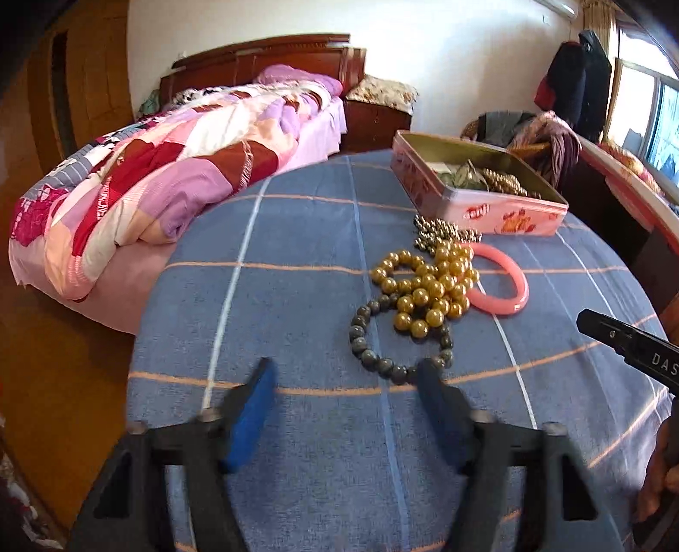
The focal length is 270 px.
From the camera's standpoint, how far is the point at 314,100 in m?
1.225

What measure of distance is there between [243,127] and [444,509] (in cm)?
87.8

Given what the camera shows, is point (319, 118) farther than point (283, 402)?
Yes

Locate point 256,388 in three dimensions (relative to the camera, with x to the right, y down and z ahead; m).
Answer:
(-0.032, 0.042, 0.090)

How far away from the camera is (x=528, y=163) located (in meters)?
0.895

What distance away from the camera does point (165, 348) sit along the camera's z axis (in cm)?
12.8

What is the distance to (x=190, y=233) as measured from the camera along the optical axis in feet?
0.663

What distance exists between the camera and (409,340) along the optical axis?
152 millimetres

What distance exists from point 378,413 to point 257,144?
0.640 m

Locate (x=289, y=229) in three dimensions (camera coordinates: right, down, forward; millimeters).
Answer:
(-41, -38, 213)

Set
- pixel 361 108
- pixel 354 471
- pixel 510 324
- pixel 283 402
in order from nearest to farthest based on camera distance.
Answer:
pixel 354 471 → pixel 283 402 → pixel 510 324 → pixel 361 108

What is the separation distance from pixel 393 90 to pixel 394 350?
217.8 centimetres

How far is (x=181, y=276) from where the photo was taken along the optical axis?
6.63 inches

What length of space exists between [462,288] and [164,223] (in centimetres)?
48.5

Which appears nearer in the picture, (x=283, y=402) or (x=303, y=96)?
(x=283, y=402)

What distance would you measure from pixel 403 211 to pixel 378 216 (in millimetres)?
31

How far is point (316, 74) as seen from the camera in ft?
5.193

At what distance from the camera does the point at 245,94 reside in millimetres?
1278

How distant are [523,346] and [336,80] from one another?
6.997ft

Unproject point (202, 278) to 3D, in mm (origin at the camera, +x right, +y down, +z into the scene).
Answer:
(-96, 1, 168)

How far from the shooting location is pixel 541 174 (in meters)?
0.877

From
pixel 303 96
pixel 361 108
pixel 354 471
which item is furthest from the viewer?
pixel 361 108

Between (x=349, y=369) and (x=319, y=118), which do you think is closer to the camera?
(x=349, y=369)
